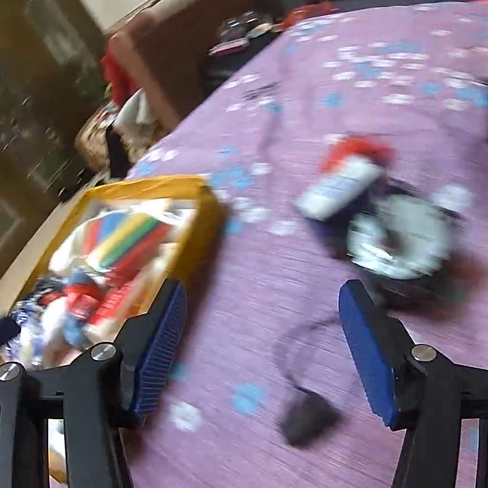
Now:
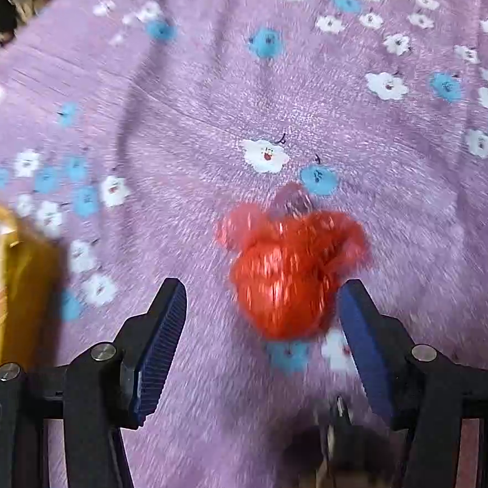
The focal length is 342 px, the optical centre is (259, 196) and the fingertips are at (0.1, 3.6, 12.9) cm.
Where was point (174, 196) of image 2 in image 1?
[296, 165]
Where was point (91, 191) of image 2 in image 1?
[246, 177]
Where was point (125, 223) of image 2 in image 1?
[270, 181]
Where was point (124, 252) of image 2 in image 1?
[270, 193]
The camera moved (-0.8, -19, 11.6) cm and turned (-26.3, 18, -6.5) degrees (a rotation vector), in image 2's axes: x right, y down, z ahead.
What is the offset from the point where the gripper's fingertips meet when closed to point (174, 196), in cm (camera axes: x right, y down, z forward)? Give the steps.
In image 1: (296, 165)
Lens distortion: small
Corrected for the turn = (296, 165) rotated by (26.3, -18, 6.5) degrees = (197, -18)
Shift in y = -18 - 196 = -214 px
Pixels from centre = -18 - 196 = -214 px
Depth = (focal length * move down - pixels from centre * move ahead) / shift = (342 * (-19) - (-214) * 11.6) / (-214) = (-6498 - (-2482.4)) / (-214) = -4015.6 / (-214) = 18.8 cm
Right of the camera = (x - centre x) * depth / focal length = (174 - 259) * 18.8 / 342 = -4.7 cm
Down from the camera = (y - centre y) * depth / focal length = (196 - 196) * 18.8 / 342 = 0.0 cm
Offset = (right, down, depth) - fingertips = (-4.7, 0.0, 18.8) - (0.1, 3.6, 12.9) = (-4.8, -3.6, 5.9) cm
Would the fingertips close on that exact spot? no
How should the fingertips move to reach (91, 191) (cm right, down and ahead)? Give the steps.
In image 1: (246, 177)
Lens distortion: large, but it has little effect on this depth
Corrected for the turn = (246, 177) rotated by (26.3, -18, 6.5) degrees = (134, -15)
Shift in y = -15 - 191 = -206 px
Pixels from centre = -15 - 196 = -211 px
Depth = (focal length * move down - pixels from centre * move ahead) / shift = (342 * (-19) - (-211) * 11.6) / (-206) = (-6498 - (-2447.6)) / (-206) = -4050.4 / (-206) = 19.7 cm
Right of the camera ~ -10.5 cm
Down from the camera ~ -0.3 cm
Offset = (right, down, depth) - fingertips = (-10.5, -0.3, 19.7) - (0.1, 3.6, 12.9) = (-10.6, -3.9, 6.8) cm
Would the fingertips close on that exact spot? no
